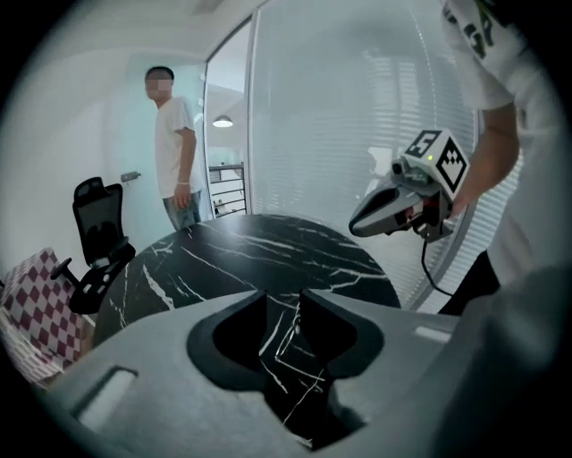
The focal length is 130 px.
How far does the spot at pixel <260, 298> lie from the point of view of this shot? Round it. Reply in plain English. The depth of the spot at pixel <260, 298> is 0.09 meters.
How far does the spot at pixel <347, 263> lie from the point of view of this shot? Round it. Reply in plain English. The depth of the spot at pixel <347, 263> is 0.36 meters.
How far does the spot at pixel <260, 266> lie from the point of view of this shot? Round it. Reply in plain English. The depth of the spot at pixel <260, 266> is 0.35 meters.
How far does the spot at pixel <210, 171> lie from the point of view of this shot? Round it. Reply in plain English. The depth of the spot at pixel <210, 171> is 1.69 meters.
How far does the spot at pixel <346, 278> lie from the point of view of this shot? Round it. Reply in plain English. The depth of the spot at pixel <346, 278> is 0.31 meters.
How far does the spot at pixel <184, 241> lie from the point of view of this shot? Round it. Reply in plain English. The depth of the spot at pixel <184, 241> is 0.44 meters.
